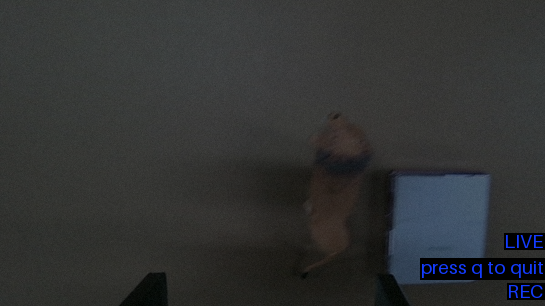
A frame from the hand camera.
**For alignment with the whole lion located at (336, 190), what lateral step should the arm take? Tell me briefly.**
Roughly 36 mm right for the whole lion located at (336, 190).

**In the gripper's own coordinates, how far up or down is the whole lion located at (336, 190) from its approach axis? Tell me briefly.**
Go 32 mm up.

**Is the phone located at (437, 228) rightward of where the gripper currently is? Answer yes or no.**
Yes

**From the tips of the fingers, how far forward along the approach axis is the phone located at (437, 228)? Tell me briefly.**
100 mm or so.

